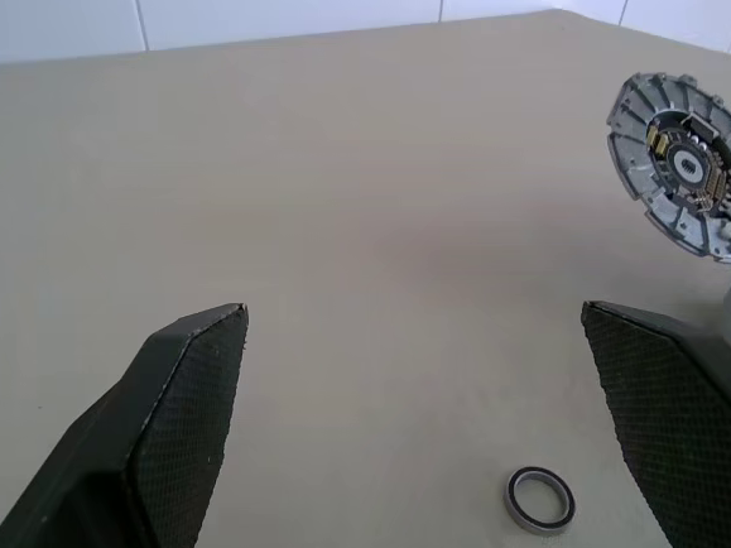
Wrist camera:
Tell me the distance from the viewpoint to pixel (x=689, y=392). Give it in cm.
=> About 7.0 cm.
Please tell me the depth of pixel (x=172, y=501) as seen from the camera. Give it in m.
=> 0.065 m, roughly.
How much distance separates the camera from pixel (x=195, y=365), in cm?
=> Around 7.4 cm.
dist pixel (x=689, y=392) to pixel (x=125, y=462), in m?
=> Close to 0.074 m.
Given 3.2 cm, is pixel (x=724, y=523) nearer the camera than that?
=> nope
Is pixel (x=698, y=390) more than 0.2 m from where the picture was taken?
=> nope
